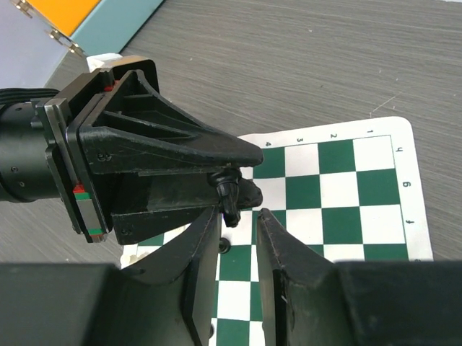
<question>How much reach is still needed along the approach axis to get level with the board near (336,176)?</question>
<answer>12.7cm.</answer>
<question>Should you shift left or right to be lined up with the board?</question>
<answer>Right.</answer>
